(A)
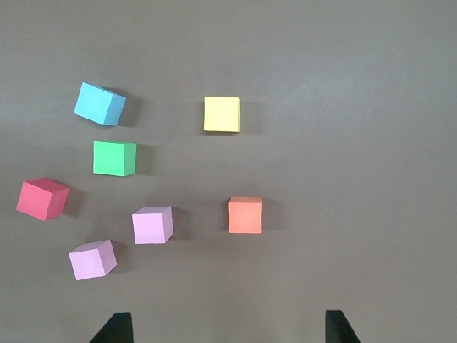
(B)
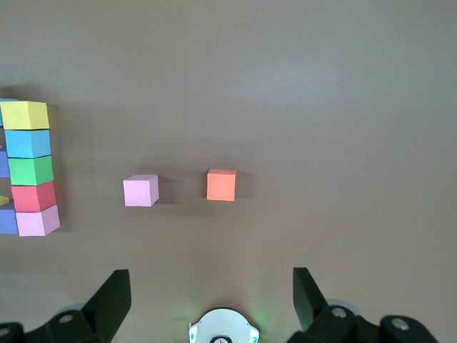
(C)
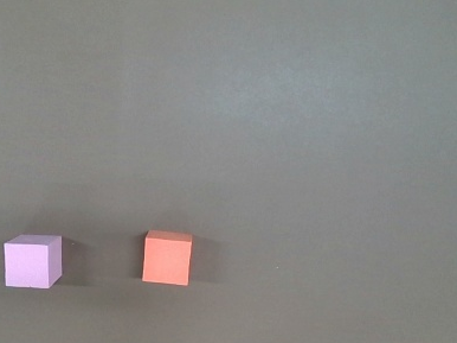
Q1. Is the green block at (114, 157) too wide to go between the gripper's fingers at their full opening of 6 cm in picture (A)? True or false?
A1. True.

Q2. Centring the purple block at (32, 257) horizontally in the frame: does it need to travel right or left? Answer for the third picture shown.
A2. Right.

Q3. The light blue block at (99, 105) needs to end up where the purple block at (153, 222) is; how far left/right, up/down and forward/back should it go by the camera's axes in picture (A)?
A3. Right by 9.0 cm, down by 21.6 cm and forward by 3.5 cm.

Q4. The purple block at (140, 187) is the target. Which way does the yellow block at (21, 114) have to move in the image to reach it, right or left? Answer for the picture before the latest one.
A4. Right.

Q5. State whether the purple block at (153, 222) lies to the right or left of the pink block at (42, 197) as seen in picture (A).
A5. Right.

